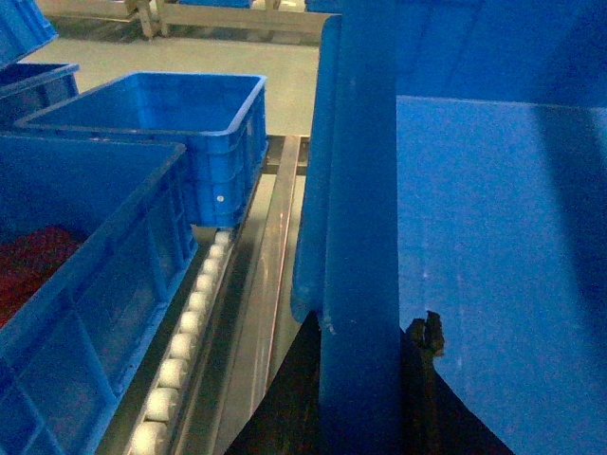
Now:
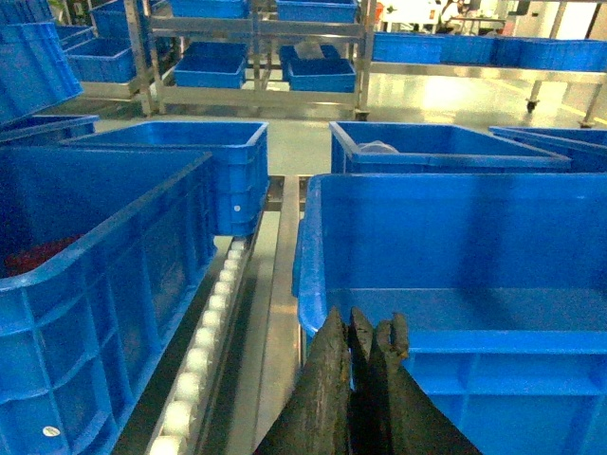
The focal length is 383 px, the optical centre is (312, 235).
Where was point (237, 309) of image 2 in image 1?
[215, 318]
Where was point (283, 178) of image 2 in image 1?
[283, 139]
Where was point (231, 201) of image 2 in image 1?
[214, 191]
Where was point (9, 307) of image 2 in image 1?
out of view
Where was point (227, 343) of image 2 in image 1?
[197, 368]
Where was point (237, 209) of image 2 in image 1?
[220, 199]
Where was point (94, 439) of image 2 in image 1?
out of view
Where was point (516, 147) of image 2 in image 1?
hidden
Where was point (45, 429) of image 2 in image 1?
out of view
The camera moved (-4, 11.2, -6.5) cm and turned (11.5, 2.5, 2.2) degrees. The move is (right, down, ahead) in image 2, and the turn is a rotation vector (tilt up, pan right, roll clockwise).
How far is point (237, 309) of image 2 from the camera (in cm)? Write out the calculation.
Same point in image 1: (215, 318)
Lens distortion: small
Corrected for the turn = (215, 318) rotated by (-11.5, -2.5, -2.2) degrees = (195, 409)
Parallax in y = 409 - 309 = 100 px
Pixels from centre = 409 - 235 = 174 px
Depth = (focal length * move down - pixels from centre * move ahead) / parallax = (383 * 11.2 - 174 * (-6.5)) / 100 = (4289.6 - (-1131)) / 100 = 5420.6 / 100 = 54.2 cm
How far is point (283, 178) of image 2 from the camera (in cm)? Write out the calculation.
Same point in image 1: (283, 139)
Lens distortion: small
Corrected for the turn = (283, 139) rotated by (-11.5, -2.5, -2.2) degrees = (265, 219)
Parallax in y = 219 - 178 = 41 px
Pixels from centre = 219 - 235 = -16 px
Depth = (focal length * move down - pixels from centre * move ahead) / parallax = (383 * 11.2 - (-16) * (-6.5)) / 41 = (4289.6 - 104) / 41 = 4185.6 / 41 = 102.1 cm
